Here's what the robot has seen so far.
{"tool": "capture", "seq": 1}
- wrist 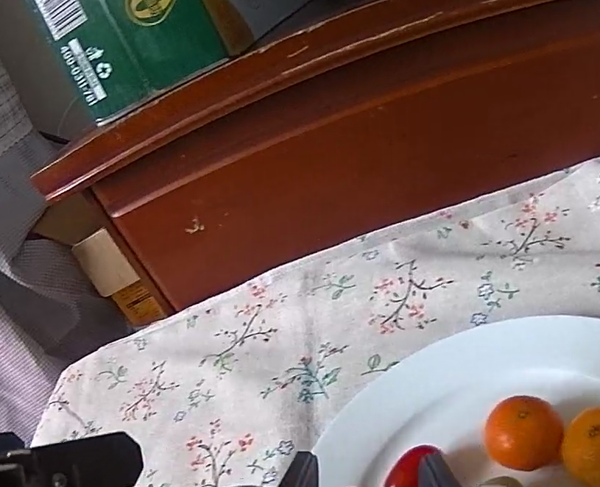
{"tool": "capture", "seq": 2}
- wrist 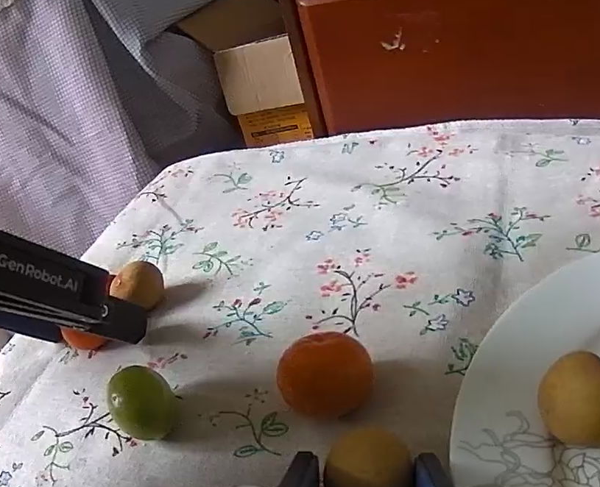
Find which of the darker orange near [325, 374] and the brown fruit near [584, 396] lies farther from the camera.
the darker orange
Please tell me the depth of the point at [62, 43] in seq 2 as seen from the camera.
roughly 477mm
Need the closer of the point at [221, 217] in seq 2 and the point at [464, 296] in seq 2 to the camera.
the point at [464, 296] in seq 2
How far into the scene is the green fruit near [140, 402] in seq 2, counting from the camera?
roughly 195mm
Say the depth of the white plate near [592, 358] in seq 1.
roughly 224mm
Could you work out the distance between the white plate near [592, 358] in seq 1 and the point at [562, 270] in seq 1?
roughly 71mm
